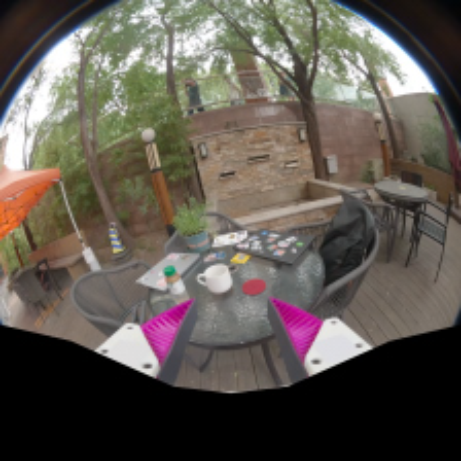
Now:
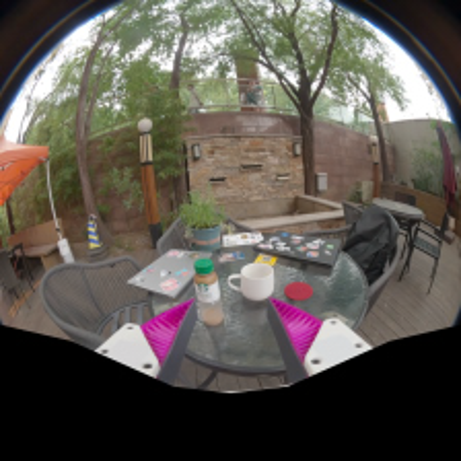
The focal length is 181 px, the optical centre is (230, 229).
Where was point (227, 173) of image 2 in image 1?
[236, 167]
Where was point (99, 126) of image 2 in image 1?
[107, 138]
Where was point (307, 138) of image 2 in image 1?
[311, 123]
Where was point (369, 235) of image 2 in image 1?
[345, 230]
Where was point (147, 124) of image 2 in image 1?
[149, 134]
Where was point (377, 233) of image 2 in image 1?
[353, 228]
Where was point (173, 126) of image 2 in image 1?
[175, 131]
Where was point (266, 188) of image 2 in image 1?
[276, 177]
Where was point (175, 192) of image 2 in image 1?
[189, 191]
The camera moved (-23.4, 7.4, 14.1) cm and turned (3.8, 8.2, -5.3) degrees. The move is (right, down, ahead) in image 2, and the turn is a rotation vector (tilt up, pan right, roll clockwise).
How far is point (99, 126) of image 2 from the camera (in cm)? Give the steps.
In image 1: (107, 138)
Lens distortion: too large to triangulate
Depth ≈ 211.4 cm
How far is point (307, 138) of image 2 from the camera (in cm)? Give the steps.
In image 1: (311, 123)
Lens distortion: too large to triangulate
Depth ≈ 360.0 cm
